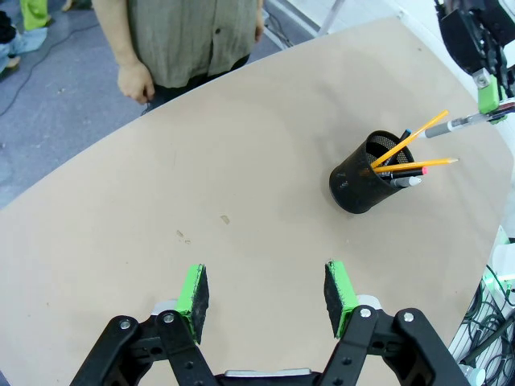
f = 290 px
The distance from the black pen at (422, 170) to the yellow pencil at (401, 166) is 30mm.
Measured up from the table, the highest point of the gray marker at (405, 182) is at 112mm.
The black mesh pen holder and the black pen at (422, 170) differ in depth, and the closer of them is the black pen.
